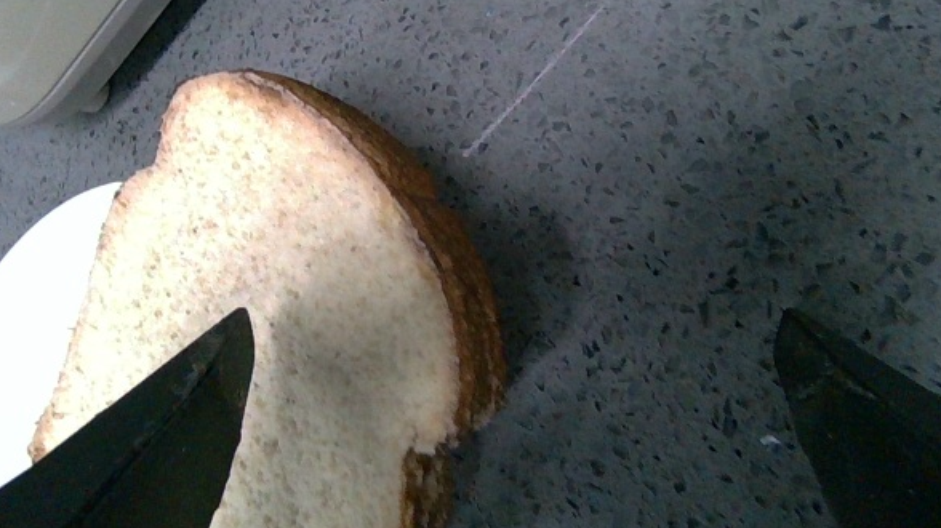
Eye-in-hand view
Would you need to add to the plate at (10, 338)'s x-coordinate to reach the centre's x?
Answer: Yes
Cutting the print down the middle and keeping only the right piece, would you still have most of the plate at (10, 338)?
Answer: No
